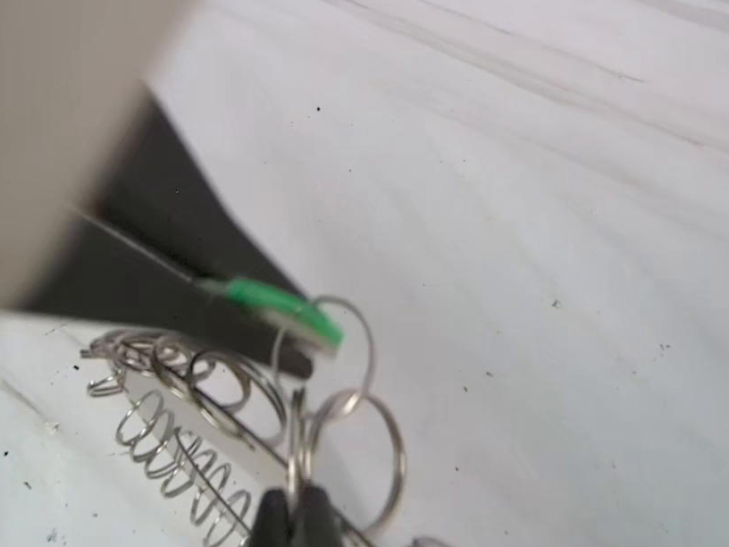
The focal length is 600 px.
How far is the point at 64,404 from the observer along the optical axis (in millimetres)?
291

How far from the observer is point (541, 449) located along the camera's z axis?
0.289 m

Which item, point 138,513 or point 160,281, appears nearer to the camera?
point 160,281

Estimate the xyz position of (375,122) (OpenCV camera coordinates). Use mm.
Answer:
(5, -95, 391)

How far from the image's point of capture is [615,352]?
12.35 inches

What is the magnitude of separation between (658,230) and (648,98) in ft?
0.334

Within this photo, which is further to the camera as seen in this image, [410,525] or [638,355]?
[638,355]

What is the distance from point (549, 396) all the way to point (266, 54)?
28.7 centimetres

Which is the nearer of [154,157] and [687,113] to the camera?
[154,157]

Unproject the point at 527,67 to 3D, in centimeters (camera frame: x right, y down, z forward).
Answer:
(11.0, -13.6, 41.9)

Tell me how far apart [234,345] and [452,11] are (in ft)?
1.354

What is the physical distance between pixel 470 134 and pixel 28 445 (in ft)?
0.976

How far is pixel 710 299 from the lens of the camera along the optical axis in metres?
0.329

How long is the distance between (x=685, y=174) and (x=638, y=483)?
177 mm

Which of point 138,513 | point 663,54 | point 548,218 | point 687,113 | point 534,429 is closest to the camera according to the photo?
point 138,513

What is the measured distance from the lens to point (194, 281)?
98mm

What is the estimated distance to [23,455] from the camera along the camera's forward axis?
0.278 metres

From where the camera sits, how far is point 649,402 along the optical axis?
0.301 meters

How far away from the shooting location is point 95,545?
261 millimetres

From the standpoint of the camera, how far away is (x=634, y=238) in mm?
348

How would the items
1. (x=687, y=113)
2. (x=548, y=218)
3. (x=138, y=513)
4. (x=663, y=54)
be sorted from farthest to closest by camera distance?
(x=663, y=54) > (x=687, y=113) > (x=548, y=218) > (x=138, y=513)

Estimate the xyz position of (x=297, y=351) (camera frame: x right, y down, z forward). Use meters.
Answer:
(-0.013, 0.013, 0.114)

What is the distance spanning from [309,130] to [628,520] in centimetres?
25.7
